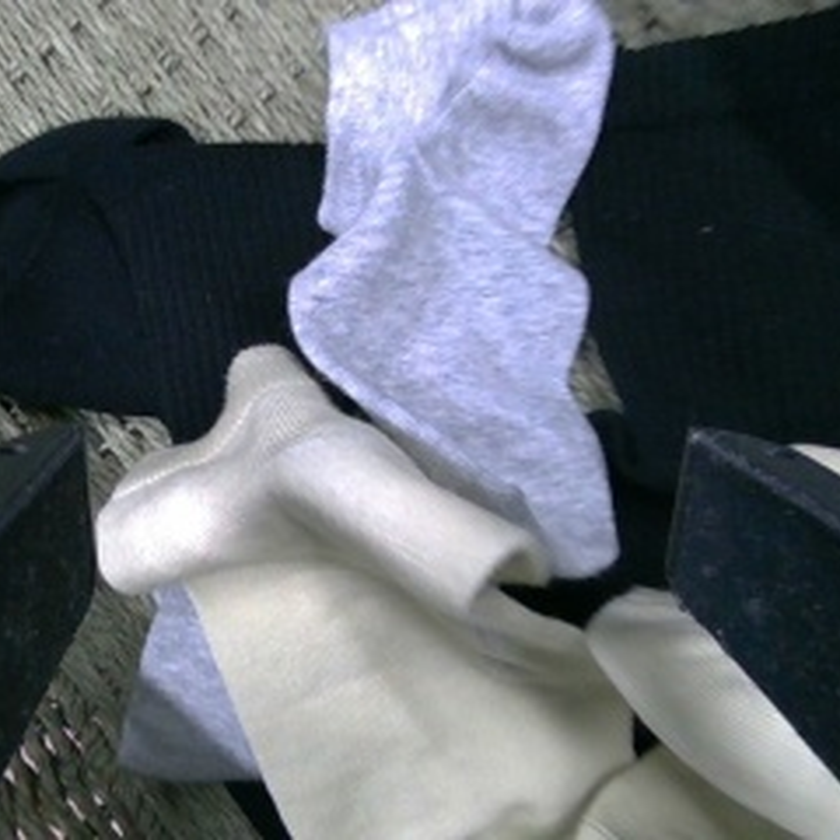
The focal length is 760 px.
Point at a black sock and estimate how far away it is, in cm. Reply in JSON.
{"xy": [131, 236], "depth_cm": 18.1}
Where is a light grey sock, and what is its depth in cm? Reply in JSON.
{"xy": [435, 306], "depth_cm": 16.3}
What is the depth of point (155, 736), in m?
0.164
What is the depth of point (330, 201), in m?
0.171
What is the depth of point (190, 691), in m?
0.161
